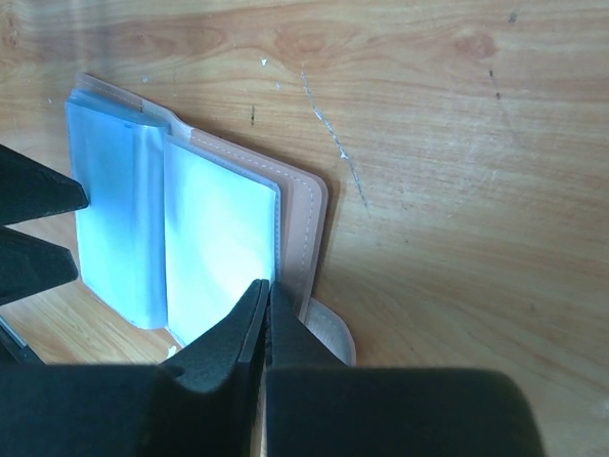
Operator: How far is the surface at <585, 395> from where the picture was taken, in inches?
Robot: It's roughly 3.9 inches from the lens.
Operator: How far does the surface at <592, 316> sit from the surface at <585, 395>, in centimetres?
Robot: Around 1.9 centimetres, point to point.
